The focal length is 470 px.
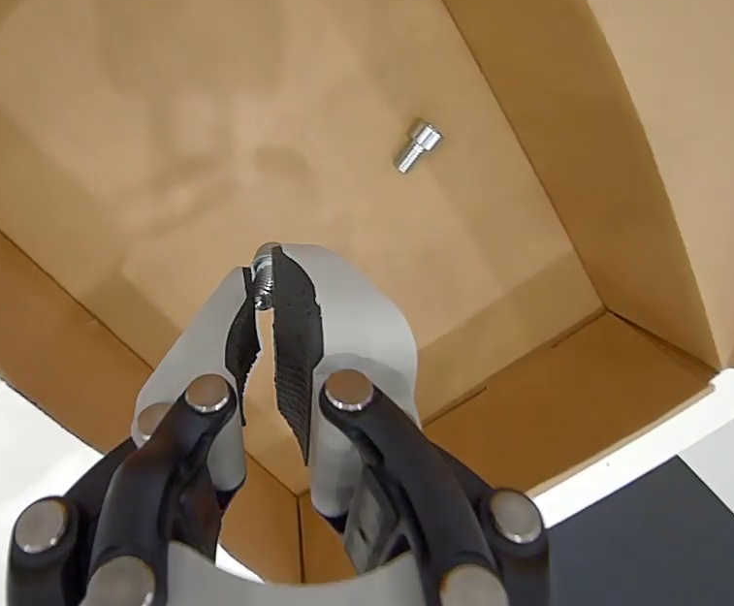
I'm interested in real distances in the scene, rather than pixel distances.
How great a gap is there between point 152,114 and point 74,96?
0.031 metres

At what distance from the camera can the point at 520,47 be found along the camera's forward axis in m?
0.161

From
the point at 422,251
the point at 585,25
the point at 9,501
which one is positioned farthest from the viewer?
the point at 9,501

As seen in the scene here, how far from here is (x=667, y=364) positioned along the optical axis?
21.8 cm

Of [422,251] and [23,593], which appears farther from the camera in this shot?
[422,251]

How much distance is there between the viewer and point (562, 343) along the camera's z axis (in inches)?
9.98

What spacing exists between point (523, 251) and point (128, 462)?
0.200 meters

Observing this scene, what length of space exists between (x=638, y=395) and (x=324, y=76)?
0.624ft

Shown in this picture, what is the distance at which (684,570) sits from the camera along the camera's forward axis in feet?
2.574

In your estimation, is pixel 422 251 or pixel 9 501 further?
pixel 9 501

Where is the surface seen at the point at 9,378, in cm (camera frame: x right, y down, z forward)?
(-12.5, 2.7, 14.6)

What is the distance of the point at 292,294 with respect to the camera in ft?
0.383

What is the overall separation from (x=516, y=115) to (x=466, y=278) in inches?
3.02

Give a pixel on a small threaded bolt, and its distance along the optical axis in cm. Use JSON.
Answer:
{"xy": [262, 280], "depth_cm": 12.7}

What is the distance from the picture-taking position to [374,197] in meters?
0.205

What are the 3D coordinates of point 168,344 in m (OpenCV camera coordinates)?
(-0.099, 0.022, 0.218)

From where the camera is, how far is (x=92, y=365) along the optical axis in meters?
0.186

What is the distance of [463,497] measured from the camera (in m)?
0.074
